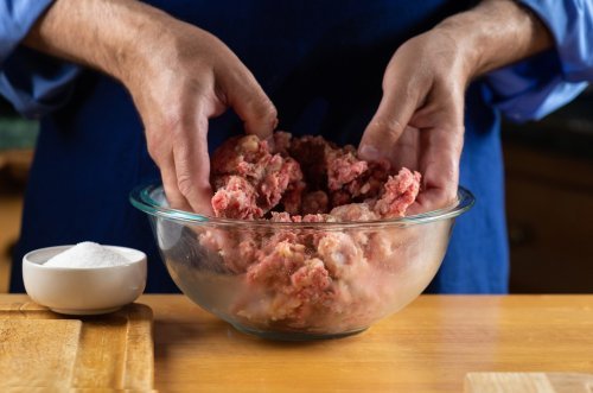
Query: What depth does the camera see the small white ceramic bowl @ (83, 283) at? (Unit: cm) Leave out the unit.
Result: 114.2
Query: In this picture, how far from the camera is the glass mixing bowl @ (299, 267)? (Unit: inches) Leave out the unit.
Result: 42.8
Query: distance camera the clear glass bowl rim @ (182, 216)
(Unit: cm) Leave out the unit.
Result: 110.9
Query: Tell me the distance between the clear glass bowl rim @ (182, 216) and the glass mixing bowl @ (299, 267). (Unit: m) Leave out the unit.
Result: 0.093
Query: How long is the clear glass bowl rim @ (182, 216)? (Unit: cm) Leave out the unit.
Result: 25.1
